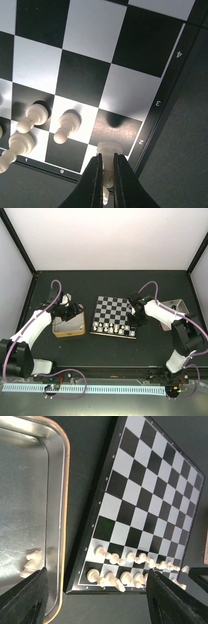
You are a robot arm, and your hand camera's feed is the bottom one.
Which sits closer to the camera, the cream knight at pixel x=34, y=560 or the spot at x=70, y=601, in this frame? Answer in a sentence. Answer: The cream knight at pixel x=34, y=560 is in front.
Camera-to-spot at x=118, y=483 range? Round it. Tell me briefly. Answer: Around 24 cm.
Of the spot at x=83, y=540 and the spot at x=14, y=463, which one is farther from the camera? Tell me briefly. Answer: The spot at x=83, y=540, I'd say.
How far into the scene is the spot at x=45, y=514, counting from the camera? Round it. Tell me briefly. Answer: Around 19 cm.
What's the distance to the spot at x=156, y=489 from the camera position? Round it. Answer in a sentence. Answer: It's roughly 29 cm from the lens.
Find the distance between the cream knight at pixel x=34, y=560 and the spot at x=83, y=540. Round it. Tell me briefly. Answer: About 6 cm apart.
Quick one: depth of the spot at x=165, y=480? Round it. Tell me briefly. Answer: Depth: 30 cm.
